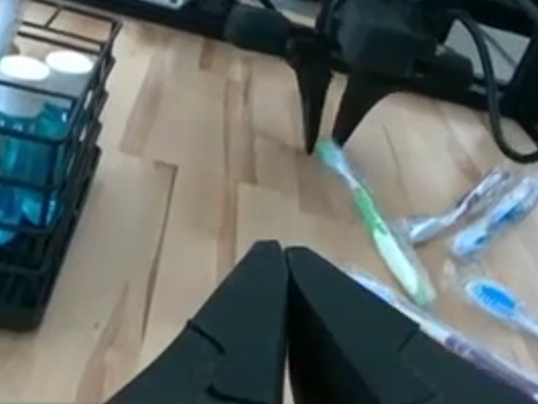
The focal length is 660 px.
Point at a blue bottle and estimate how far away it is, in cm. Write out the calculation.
Pixel: (70, 65)
Endpoints: (48, 224), (71, 51)
Apparent size = √((71 - 48)² + (224 - 51)²) = 175 px
Real size ≈ 8.4 cm
Distance from the camera = focal length × real size / apparent size = 660 × 8.4 / 175 = 31.7 cm
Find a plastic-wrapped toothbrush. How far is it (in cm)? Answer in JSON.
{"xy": [417, 228], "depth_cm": 45.2}
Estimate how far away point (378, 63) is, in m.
0.431
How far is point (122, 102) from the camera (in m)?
0.502
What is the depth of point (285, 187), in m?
0.459
